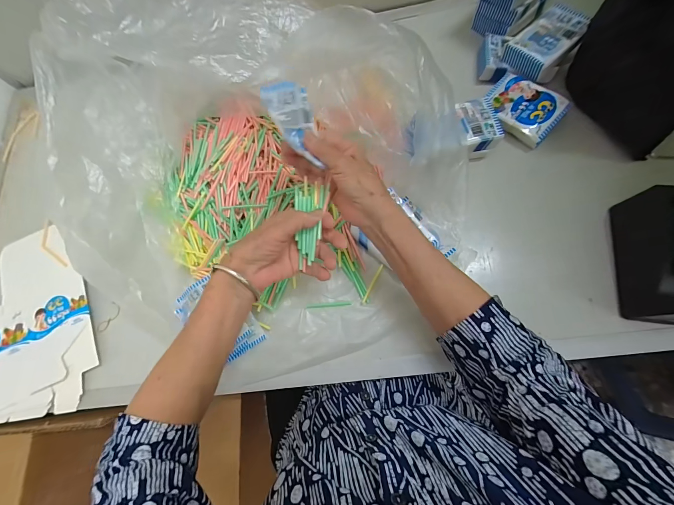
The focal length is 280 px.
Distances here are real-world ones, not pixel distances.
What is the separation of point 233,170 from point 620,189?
1.767 feet

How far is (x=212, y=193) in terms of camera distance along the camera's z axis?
422 mm

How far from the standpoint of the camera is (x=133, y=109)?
0.390m

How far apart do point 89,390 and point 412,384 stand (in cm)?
46.6

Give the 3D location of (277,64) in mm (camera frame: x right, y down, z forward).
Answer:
(-72, -225, 340)

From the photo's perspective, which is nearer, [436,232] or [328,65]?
[328,65]

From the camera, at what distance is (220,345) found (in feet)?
0.972

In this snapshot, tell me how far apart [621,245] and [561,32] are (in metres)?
0.321

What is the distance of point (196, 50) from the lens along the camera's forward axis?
308 millimetres

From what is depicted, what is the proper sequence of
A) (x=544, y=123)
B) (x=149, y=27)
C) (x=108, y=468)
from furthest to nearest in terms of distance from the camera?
(x=544, y=123), (x=149, y=27), (x=108, y=468)

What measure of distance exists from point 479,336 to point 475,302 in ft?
0.106

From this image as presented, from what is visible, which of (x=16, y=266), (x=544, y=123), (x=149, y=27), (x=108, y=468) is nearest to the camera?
(x=108, y=468)

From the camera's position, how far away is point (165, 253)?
0.412 meters

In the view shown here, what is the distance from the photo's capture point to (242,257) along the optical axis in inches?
11.26

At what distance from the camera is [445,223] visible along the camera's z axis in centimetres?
39.9

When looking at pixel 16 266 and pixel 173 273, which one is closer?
pixel 173 273

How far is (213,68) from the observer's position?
1.001ft

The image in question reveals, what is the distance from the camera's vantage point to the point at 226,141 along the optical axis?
43.3cm

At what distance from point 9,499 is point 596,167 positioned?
1115 millimetres

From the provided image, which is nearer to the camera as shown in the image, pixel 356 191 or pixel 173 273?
pixel 356 191

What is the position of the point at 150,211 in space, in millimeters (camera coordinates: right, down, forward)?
(-266, -58, 404)

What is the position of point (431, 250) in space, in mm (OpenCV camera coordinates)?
(97, -2, 290)

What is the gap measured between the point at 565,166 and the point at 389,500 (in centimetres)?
52.6
